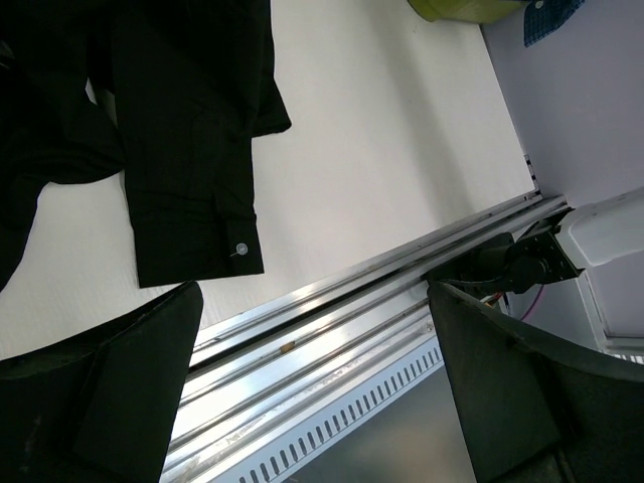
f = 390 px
camera-to-white table seen at (403, 150) distance: 0.540 m
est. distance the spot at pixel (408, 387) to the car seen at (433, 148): No car in view
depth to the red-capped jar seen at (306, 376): Red-capped jar not visible
